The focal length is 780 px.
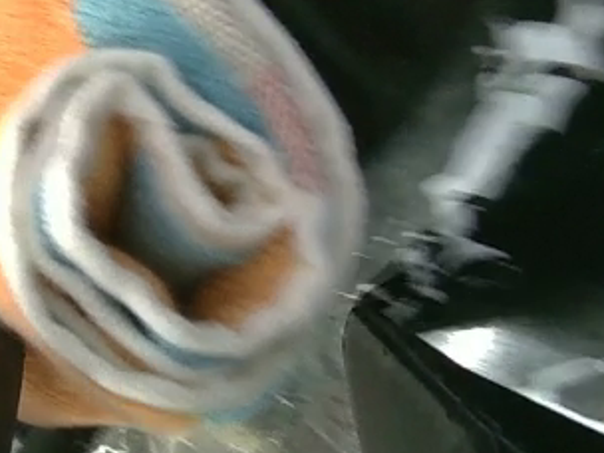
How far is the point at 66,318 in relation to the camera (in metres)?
0.120

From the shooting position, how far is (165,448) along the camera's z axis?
0.815ft

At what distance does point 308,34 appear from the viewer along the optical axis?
0.115 metres

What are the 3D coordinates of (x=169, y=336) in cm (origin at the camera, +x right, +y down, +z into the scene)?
(-2.0, 1.7, 11.6)

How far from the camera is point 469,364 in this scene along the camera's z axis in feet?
0.472

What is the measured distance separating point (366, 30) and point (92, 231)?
0.050 m

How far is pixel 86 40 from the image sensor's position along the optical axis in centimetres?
11.7

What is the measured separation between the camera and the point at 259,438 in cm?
20.8

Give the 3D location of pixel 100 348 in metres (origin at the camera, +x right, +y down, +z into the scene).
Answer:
(-0.032, 0.020, 0.122)

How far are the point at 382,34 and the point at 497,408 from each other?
5.1cm

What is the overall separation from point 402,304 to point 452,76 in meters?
0.049

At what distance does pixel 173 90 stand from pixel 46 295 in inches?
1.49

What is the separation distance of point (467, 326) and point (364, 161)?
0.035 metres

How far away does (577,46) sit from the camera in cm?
9.7

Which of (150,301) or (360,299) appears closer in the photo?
(150,301)

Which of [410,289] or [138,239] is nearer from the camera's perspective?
[138,239]

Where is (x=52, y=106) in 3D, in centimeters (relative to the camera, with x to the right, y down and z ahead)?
(-3.7, -1.8, 11.3)

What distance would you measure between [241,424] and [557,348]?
10.2 centimetres

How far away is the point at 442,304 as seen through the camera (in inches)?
5.43

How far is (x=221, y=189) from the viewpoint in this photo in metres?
0.117

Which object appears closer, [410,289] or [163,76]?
[163,76]
